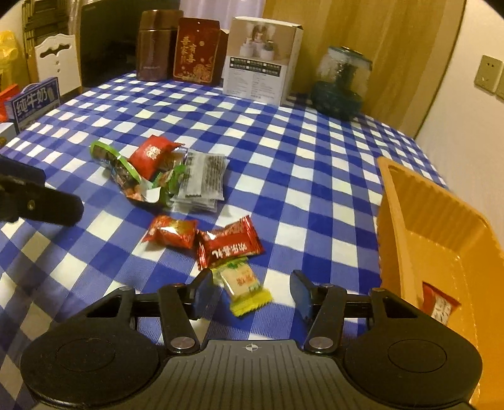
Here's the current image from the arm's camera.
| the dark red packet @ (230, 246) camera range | 18.4cm |
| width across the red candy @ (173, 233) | 2.2cm |
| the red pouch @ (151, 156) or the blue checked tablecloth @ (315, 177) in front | the red pouch |
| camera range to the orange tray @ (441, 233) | 23.9cm |
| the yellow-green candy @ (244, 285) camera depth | 16.4cm |
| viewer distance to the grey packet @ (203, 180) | 22.0cm |
